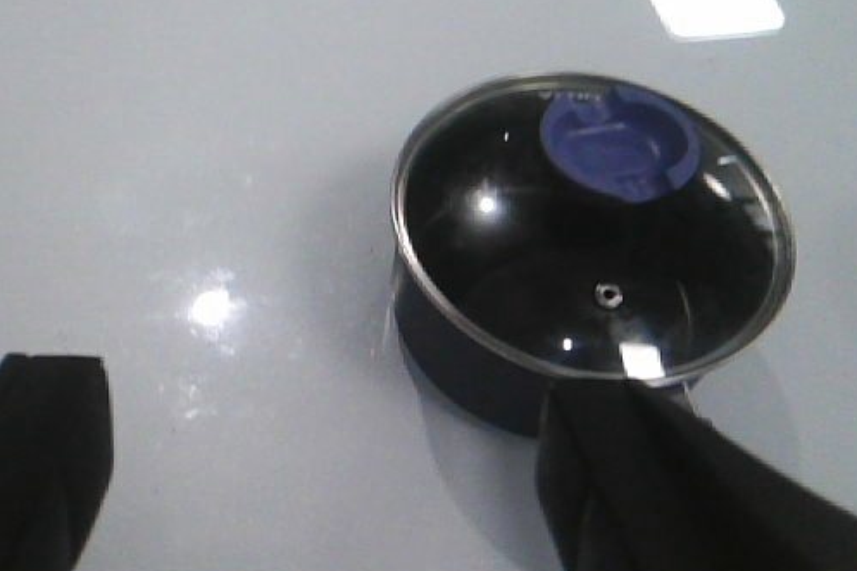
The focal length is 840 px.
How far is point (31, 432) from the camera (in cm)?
8.9
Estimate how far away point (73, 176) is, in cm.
49.1
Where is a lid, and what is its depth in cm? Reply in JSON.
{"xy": [623, 175], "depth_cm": 32.8}
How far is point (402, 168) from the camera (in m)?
0.391
